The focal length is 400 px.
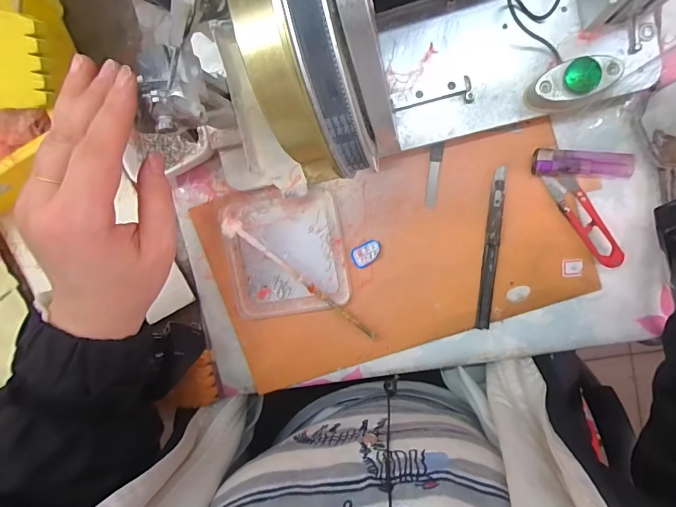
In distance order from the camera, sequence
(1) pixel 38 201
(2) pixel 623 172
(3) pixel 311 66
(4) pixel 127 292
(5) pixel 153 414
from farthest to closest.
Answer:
(5) pixel 153 414 → (2) pixel 623 172 → (4) pixel 127 292 → (1) pixel 38 201 → (3) pixel 311 66

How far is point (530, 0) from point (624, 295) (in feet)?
0.808

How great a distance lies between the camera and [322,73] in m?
0.150

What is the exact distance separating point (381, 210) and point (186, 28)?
20.2 cm

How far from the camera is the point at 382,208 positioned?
1.134 ft

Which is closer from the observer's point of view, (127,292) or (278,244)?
(127,292)

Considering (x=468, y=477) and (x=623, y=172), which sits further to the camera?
(x=623, y=172)

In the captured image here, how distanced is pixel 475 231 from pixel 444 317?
81 mm

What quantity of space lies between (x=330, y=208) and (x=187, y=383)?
0.709ft

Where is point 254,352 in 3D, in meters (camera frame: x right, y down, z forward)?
(-0.077, 0.093, 0.379)

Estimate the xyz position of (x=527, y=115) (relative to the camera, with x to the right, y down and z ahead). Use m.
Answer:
(0.147, -0.107, 0.296)

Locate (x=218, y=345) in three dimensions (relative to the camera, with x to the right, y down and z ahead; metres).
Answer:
(-0.114, 0.089, 0.390)

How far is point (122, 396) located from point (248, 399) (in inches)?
6.01

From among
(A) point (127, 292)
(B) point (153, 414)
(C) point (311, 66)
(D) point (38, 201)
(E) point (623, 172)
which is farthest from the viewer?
(B) point (153, 414)

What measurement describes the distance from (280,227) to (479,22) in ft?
0.761

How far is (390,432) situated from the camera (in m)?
0.287

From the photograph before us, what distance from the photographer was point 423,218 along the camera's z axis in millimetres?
341

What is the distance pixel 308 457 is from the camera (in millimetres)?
283

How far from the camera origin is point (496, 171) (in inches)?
12.46

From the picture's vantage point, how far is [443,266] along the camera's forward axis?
0.343m

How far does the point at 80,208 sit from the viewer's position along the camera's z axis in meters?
0.213

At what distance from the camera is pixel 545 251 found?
12.71 inches

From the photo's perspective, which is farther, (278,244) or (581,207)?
(278,244)
